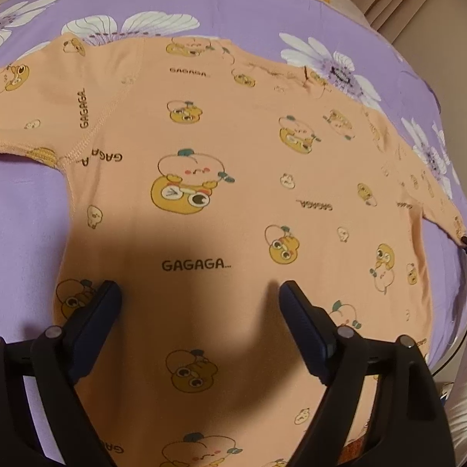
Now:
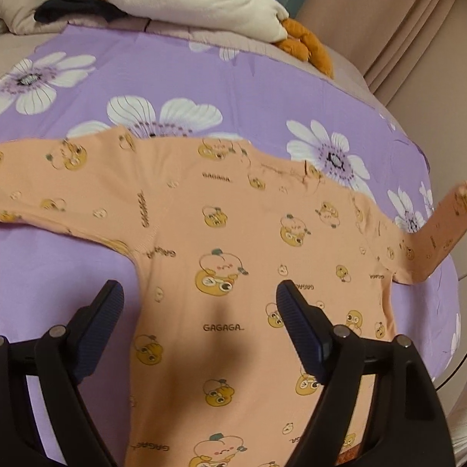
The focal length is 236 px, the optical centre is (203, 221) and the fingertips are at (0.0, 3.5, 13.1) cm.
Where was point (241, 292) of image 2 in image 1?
[223, 207]
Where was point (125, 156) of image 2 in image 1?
[69, 59]
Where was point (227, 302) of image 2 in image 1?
[202, 223]
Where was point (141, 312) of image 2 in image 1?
[68, 244]
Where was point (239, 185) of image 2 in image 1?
[219, 80]
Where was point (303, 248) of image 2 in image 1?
[311, 156]
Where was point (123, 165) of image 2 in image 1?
[67, 69]
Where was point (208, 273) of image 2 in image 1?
[170, 180]
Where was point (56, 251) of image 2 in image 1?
out of view
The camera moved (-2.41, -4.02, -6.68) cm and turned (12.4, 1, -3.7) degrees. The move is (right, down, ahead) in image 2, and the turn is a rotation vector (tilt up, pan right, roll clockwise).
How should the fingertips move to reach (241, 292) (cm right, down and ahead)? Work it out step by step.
In image 1: (223, 207)
Lens distortion: too large to triangulate
Depth ≈ 20.0 cm
Right of the camera ≈ 3.3 cm
Down from the camera ≈ 6.2 cm
Offset = (right, down, depth) − fingertips = (3.3, 6.2, 20.0) − (0.0, 3.5, 13.1) = (3.3, 2.7, 6.9) cm
Between the fingers? no
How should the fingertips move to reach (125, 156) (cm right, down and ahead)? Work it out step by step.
In image 1: (69, 59)
Lens distortion: too large to triangulate
Depth ≈ 22.5 cm
Right of the camera ≈ -8.0 cm
Down from the camera ≈ -6.6 cm
Offset = (right, down, depth) − fingertips = (-8.0, -6.6, 22.5) − (0.0, 3.5, 13.1) = (-8.0, -10.1, 9.4) cm
Between the fingers? no
